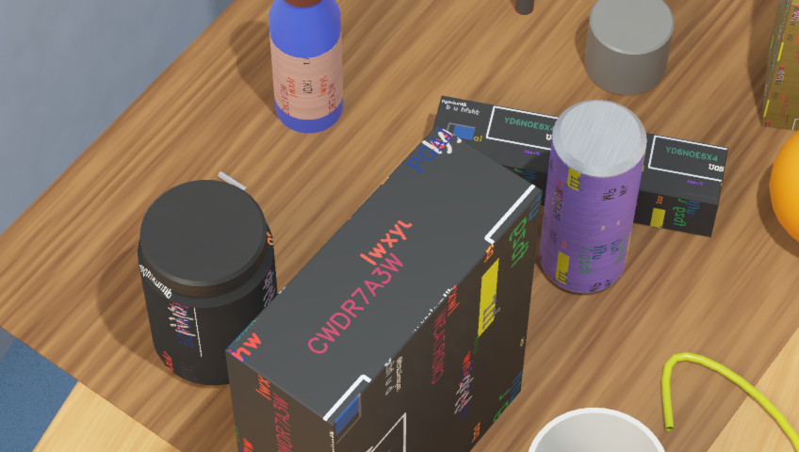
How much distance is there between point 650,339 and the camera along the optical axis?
129.8 cm

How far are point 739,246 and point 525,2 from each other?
22.0 centimetres

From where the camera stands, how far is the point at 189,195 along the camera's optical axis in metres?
1.21

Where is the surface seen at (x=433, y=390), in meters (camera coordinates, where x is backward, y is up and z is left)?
(-1.130, -0.086, -0.018)

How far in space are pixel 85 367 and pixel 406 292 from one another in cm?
29.6

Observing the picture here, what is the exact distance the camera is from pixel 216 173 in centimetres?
136.1

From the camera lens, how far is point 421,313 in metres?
1.06

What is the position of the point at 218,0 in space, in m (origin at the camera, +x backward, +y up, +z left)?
(-2.214, 0.230, 0.185)

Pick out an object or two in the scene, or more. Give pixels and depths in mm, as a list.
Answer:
- cylinder (628, 44): 1360 mm
- can (591, 195): 1220 mm

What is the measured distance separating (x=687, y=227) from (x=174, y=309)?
33.1 cm

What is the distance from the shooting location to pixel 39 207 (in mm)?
1347

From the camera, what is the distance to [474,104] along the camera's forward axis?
1.34m

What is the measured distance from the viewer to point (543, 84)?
1.40m

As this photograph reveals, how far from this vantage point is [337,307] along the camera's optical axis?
1.06 metres

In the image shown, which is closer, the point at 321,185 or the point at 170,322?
the point at 170,322

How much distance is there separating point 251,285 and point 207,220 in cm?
4.3

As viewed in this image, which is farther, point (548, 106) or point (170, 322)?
point (548, 106)

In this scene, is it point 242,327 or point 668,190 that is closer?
point 242,327
